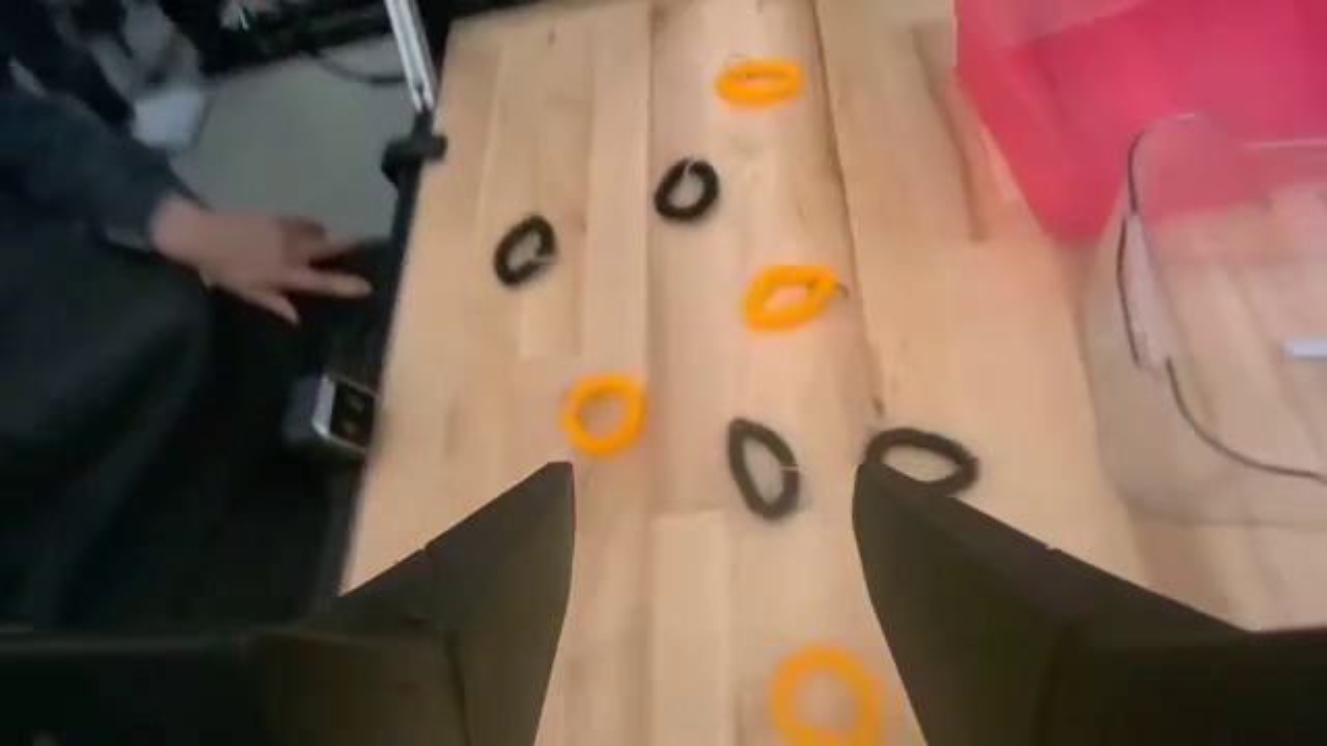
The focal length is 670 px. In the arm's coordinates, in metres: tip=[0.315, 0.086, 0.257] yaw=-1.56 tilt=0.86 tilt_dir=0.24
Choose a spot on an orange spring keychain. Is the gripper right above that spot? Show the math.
Orange spring keychain: at (817, 655)
Spot straight below the gripper: (812, 643)
Offset right in the picture ≈ 0.002 m
Offset up in the picture ≈ -0.005 m
Picture right, in the arm's axes = (cos(yaw), sin(yaw)) = (cos(-1.56), sin(-1.56)) = (0.011, -1.000)
Picture up, in the arm's axes = (-sin(yaw), cos(yaw)) = (1.000, 0.011)
Move = offset right · picture right + offset up · picture up = 0.002 · (0.011, -1.000) + (-0.005) · (1.000, 0.011) = (-0.005, -0.002) m
New position = tip + move = (0.315, 0.086) + (-0.005, -0.002) = (0.310, 0.084) m
Distance to move = √((-0.005)² + (-0.002)²) = 0.005 m
Lined up (within 0.02 m)? 0.005 < 0.02, so yes
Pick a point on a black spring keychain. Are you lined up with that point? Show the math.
Black spring keychain: at (685, 214)
Spot straight below the gripper: (812, 643)
Offset right in the picture ≈ -0.060 m
Offset up in the picture ≈ 0.284 m
Picture right, in the arm's axes = (cos(yaw), sin(yaw)) = (cos(-1.56), sin(-1.56)) = (0.011, -1.000)
Picture up, in the arm's axes = (-sin(yaw), cos(yaw)) = (1.000, 0.011)
Move = offset right · picture right + offset up · picture up = -0.060 · (0.011, -1.000) + 0.284 · (1.000, 0.011) = (0.283, 0.063) m
New position = tip + move = (0.315, 0.086) + (0.283, 0.063) = (0.598, 0.149) m
Distance to move = √(0.283² + 0.063²) = 0.290 m
Lined up (within 0.02 m)? 0.290 ≥ 0.02, so no
